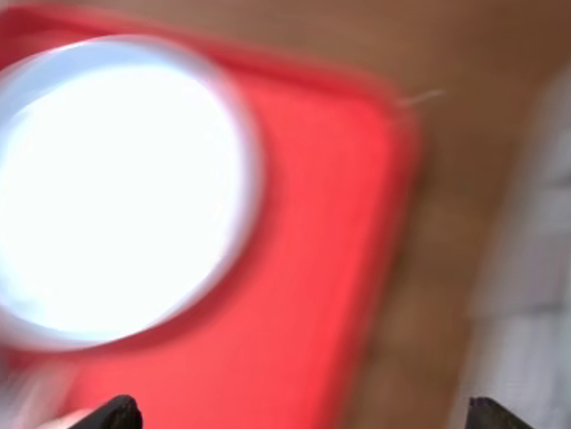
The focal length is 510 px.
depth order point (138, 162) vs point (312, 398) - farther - Point (138, 162)
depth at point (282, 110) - 31.9 centimetres
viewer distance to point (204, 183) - 30.7 centimetres
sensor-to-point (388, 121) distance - 31.2 centimetres
